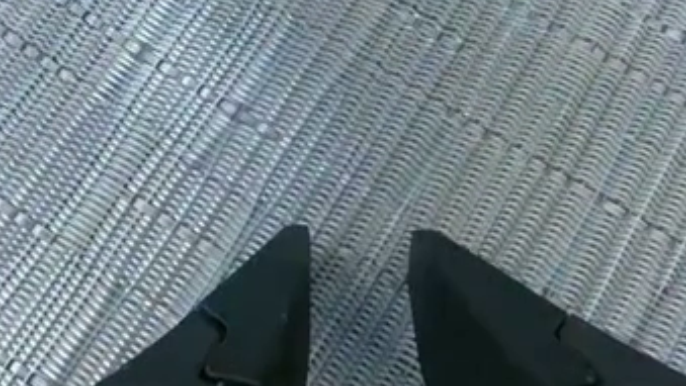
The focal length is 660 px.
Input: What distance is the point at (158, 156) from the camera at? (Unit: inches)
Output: About 4.5 inches from the camera.
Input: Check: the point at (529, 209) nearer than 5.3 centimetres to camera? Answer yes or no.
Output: no
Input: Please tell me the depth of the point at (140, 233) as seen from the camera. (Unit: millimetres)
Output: Looks like 112 millimetres.
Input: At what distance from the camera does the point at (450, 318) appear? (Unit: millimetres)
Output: Looks like 87 millimetres.
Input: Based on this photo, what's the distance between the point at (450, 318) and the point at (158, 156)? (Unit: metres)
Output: Best guess: 0.058 metres.
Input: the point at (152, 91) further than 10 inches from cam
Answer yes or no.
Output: no
